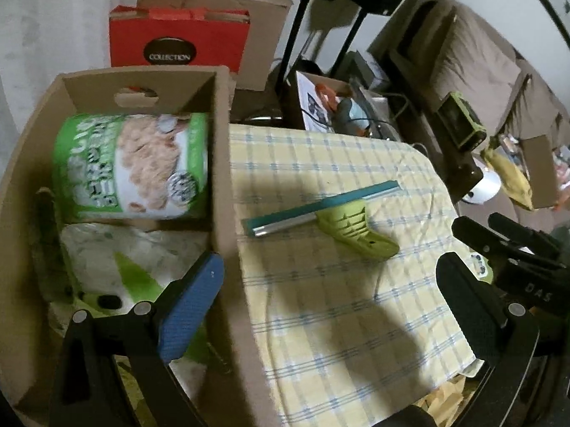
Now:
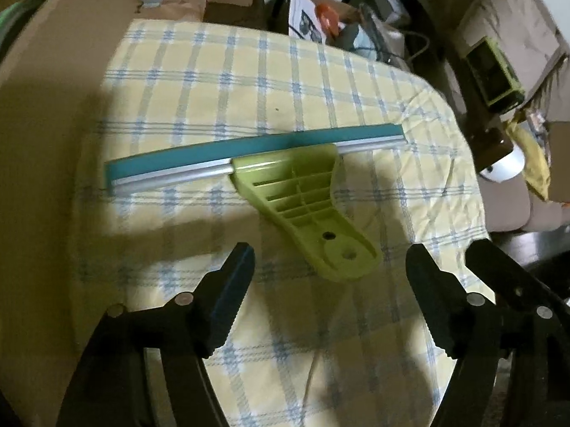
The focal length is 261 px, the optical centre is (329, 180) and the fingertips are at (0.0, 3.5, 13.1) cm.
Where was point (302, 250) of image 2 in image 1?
[362, 250]
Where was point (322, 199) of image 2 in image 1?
[363, 227]
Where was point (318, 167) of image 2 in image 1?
[357, 211]
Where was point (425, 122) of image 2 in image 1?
[411, 175]
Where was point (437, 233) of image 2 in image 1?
[428, 240]
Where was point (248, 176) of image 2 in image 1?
[325, 219]
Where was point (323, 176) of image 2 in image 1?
[361, 215]
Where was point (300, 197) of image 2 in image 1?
[352, 227]
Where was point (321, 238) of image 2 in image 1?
[368, 244]
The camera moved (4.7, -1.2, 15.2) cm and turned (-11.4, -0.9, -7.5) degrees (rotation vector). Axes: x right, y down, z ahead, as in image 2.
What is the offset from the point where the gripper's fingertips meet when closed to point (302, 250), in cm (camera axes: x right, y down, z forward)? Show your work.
Match in image 1: (362, 250)
Lens distortion: small
Without the rotation = (362, 250) rotated by (11.4, 0.9, 7.5) degrees = (359, 201)
Shift in x = 359 − 302 = 57 px
Pixels from centre = 359 − 329 = 30 px
Depth = (focal length × move right − pixels from centre × move ahead) / shift = (261 × 4.7 − 30 × 15.2) / 57 = (1226.7 − 456) / 57 = 770.7 / 57 = 13.5 cm
Right of the camera ≈ -1.4 cm
Down from the camera ≈ 3.8 cm
From the fingertips = (right, down, depth) − fingertips = (-1.4, 3.8, 13.5) − (0.0, 3.5, 13.1) = (-1.4, 0.3, 0.4) cm
Between the fingers? yes
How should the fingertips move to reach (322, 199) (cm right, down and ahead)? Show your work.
Match in image 1: (363, 227)
Lens distortion: small
Without the rotation = (363, 227) rotated by (11.4, 0.9, 7.5) degrees = (364, 179)
Shift in x = 364 − 322 = 42 px
Pixels from centre = 364 − 329 = 35 px
Depth = (focal length × move right − pixels from centre × move ahead) / shift = (261 × 4.7 − 35 × 15.2) / 42 = (1226.7 − 532) / 42 = 694.7 / 42 = 16.5 cm
Right of the camera = (x − centre x) × depth / focal length = (322 − 329) × 16.5 / 261 = -0.4 cm
Down from the camera = (y − centre y) × depth / focal length = (199 − 180) × 16.5 / 261 = 1.2 cm
From the fingertips = (right, down, depth) − fingertips = (-0.4, 1.2, 16.5) − (0.0, 3.5, 13.1) = (-0.4, -2.3, 3.4) cm
Between the fingers? no
